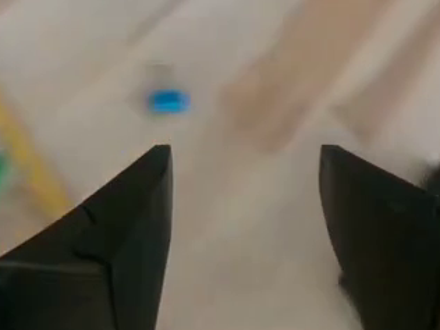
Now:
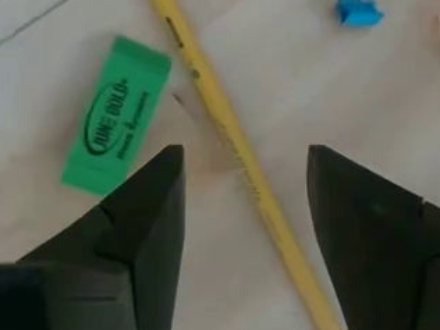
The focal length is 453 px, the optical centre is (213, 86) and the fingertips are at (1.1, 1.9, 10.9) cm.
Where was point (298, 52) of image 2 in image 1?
[120, 138]
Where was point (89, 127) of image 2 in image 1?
out of view
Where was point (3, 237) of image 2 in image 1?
out of view
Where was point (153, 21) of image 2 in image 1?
out of view
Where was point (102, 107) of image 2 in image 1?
out of view
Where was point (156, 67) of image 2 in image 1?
out of view
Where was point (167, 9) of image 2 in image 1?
[0, 117]
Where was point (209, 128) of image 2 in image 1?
[43, 214]
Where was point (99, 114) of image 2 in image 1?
out of view
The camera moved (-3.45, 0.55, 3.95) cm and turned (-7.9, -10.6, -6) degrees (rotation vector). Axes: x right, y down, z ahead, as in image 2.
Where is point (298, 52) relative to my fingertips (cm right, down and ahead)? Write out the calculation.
Same point in image 1: (120, 138)
Lens distortion: small
With the camera's turn undone = (120, 138) rotated by (7.9, 10.6, 6) degrees = (204, 69)
Parallax in x = 204 - 298 = -94 px
Pixels from centre = 204 - 213 = -9 px
Depth = (focal length · move right - pixels from centre · move ahead) / parallax = (453 · (-3.45) - (-9) · 3.95) / (-94) = (-1562.85 - (-35.55)) / (-94) = -1527.3 / (-94) = 16.2 cm
Right of the camera = (x - centre x) · depth / focal length = (298 - 213) · 16.2 / 453 = 3.0 cm
Down from the camera = (y - centre y) · depth / focal length = (52 - 86) · 16.2 / 453 = -1.2 cm
Offset = (right, down, depth) - fingertips = (3.0, -1.2, 16.2) - (1.1, 1.9, 10.9) = (1.9, -3.1, 5.3) cm
If I closed now, would that point be between the fingertips? no
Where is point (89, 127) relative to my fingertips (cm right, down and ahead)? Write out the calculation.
Same point in image 1: out of view, so can't triangulate
Depth ≈ 13.4 cm
Right of the camera = (x - centre x) · depth / focal length = (89 - 213) · 13.4 / 453 = -3.7 cm
Down from the camera = (y - centre y) · depth / focal length = (127 - 86) · 13.4 / 453 = 1.2 cm
Offset = (right, down, depth) - fingertips = (-3.7, 1.2, 13.4) - (1.1, 1.9, 10.9) = (-4.8, -0.7, 2.5) cm
If I closed now, would that point be between the fingertips? no
